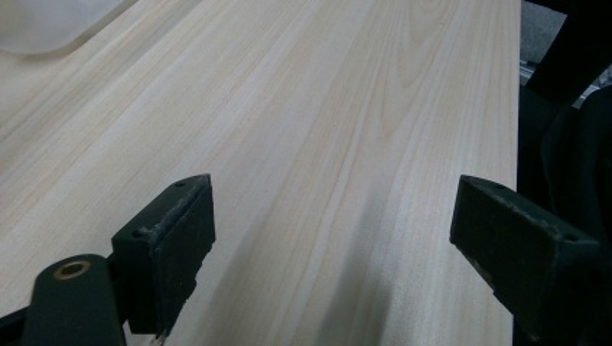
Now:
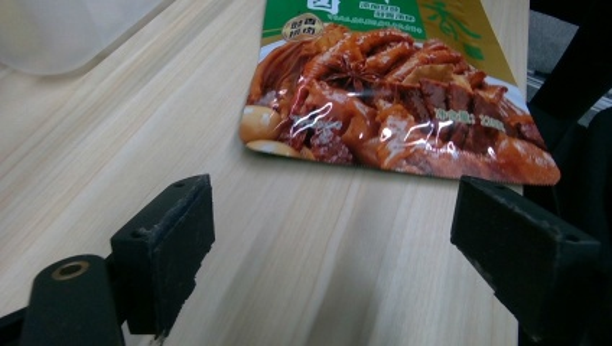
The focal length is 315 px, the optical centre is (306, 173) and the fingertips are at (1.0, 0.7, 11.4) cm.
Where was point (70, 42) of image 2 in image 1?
[53, 20]
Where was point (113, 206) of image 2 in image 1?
[101, 185]
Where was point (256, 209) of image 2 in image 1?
[247, 186]
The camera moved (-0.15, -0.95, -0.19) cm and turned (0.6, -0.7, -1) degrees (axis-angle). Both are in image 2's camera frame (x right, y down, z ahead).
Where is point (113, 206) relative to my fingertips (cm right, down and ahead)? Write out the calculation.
Match in image 1: (101, 185)
Lens distortion: small
With the camera's turn undone = (101, 185) rotated by (-0.6, 0.7, 1) degrees = (106, 185)
Disparity in y = 185 - 206 = -21 px
Pixels from centre = 185 - 173 = 12 px
Depth = (focal length * move down - pixels from centre * move ahead) / disparity = (315 * (-0.95) - 12 * (-0.19)) / (-21) = (-299.25 - (-2.28)) / (-21) = -296.97 / (-21) = 14.1 cm
Right of the camera = (x - centre x) * depth / focal length = (113 - 306) * 14.1 / 315 = -8.6 cm
Down from the camera = (y - centre y) * depth / focal length = (206 - 173) * 14.1 / 315 = 1.5 cm
From the fingertips = (right, down, depth) - fingertips = (-8.6, 1.5, 14.1) - (1.0, 0.7, 11.4) = (-9.6, 0.8, 2.7) cm
Between the fingers? no
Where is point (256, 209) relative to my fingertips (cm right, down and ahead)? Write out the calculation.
Match in image 1: (247, 186)
Lens distortion: small
With the camera's turn undone = (247, 186) rotated by (-0.6, 0.7, 1) degrees = (251, 188)
Disparity in y = 188 - 209 = -21 px
Pixels from centre = 188 - 173 = 15 px
Depth = (focal length * move down - pixels from centre * move ahead) / disparity = (315 * (-0.95) - 15 * (-0.19)) / (-21) = (-299.25 - (-2.85)) / (-21) = -296.4 / (-21) = 14.1 cm
Right of the camera = (x - centre x) * depth / focal length = (256 - 306) * 14.1 / 315 = -2.2 cm
Down from the camera = (y - centre y) * depth / focal length = (209 - 173) * 14.1 / 315 = 1.6 cm
From the fingertips = (right, down, depth) - fingertips = (-2.2, 1.6, 14.1) - (1.0, 0.7, 11.4) = (-3.2, 0.9, 2.7) cm
Between the fingers? no
